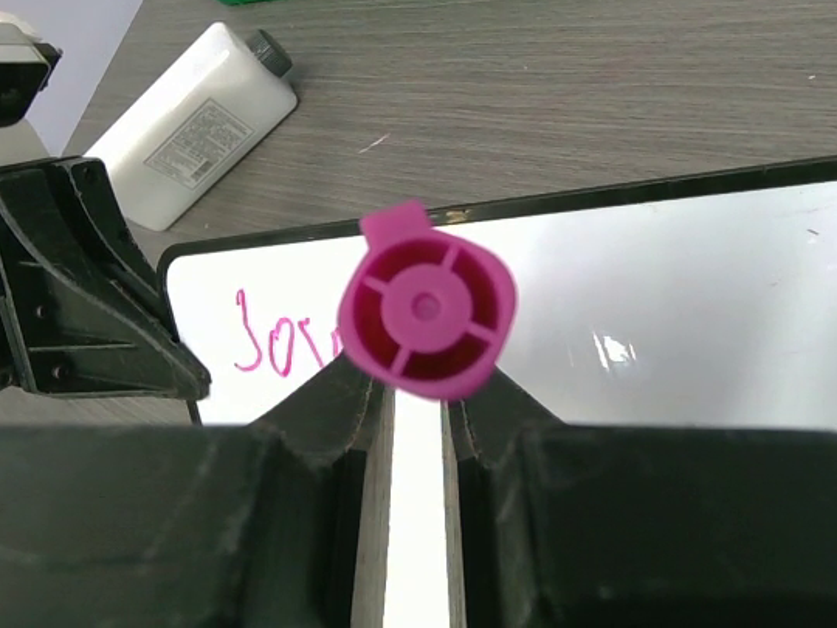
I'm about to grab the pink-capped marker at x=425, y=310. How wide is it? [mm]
Roughly 18 millimetres.
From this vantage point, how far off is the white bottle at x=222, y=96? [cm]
It's roughly 43.4 centimetres from the lens.
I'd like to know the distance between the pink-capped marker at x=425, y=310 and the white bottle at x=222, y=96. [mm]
I get 414 millimetres.
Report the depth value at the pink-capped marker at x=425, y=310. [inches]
2.6 inches or so.
